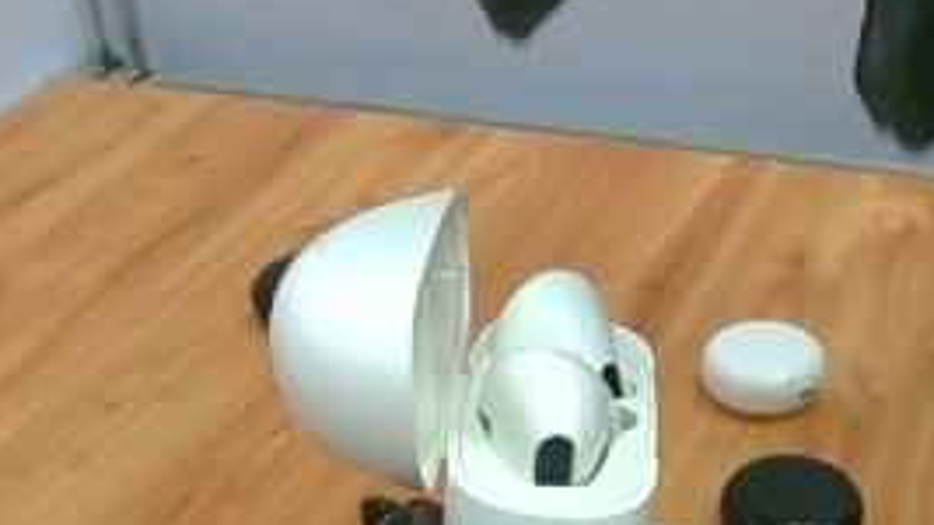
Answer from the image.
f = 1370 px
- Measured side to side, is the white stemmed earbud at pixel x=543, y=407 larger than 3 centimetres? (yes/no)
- no
